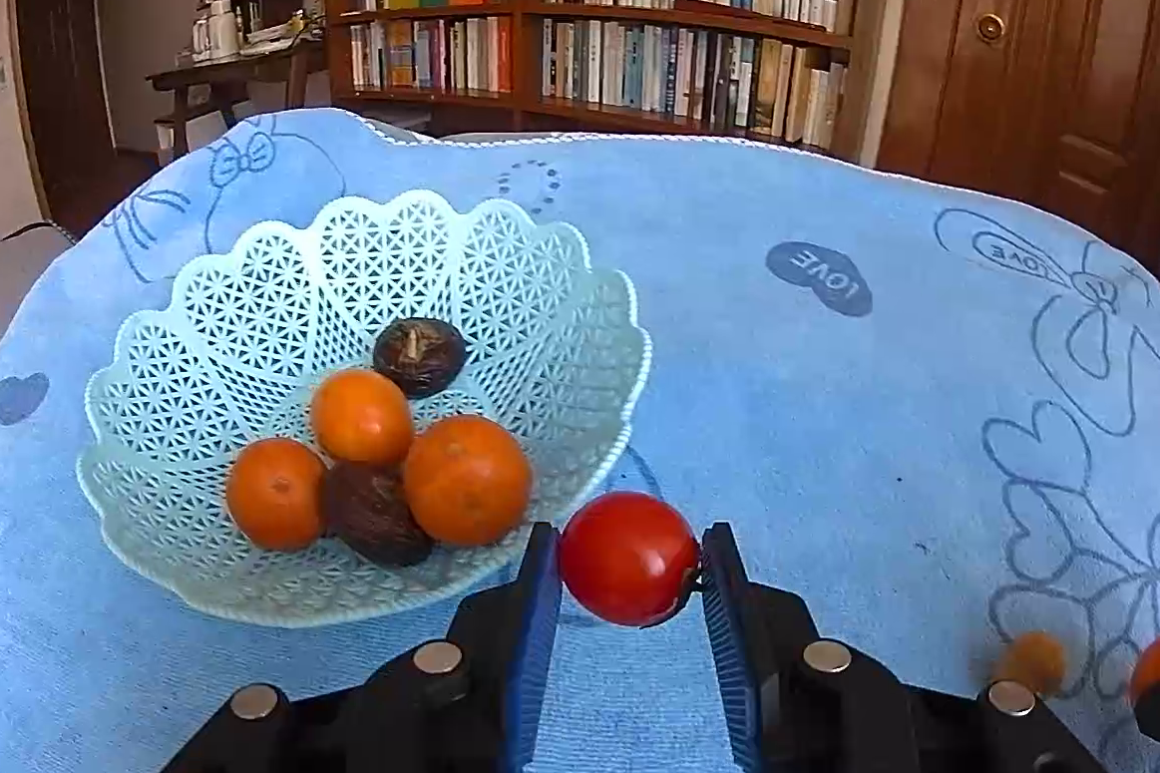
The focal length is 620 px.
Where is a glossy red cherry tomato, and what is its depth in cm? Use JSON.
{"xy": [630, 557], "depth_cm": 11.3}
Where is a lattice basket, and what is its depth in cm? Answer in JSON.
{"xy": [225, 368], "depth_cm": 23.3}
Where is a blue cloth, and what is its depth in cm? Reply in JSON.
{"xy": [952, 422], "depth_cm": 26.2}
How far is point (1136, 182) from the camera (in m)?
0.970
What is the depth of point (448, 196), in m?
0.401
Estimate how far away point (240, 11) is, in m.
1.802
